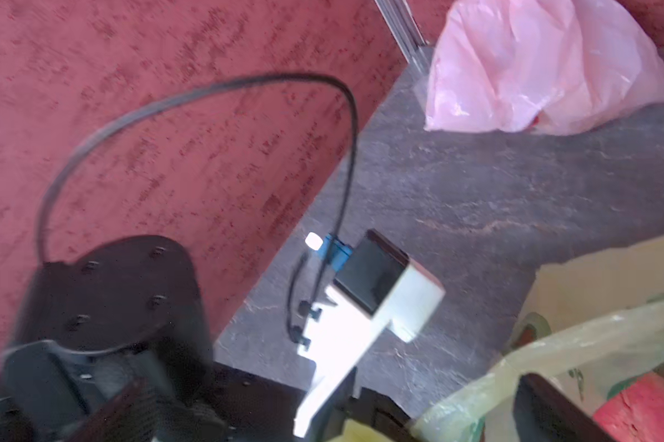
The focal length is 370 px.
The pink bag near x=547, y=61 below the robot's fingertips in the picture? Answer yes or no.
No.
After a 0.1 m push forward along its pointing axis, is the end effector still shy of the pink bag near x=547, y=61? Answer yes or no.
Yes.
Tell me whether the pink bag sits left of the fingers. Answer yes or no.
No.
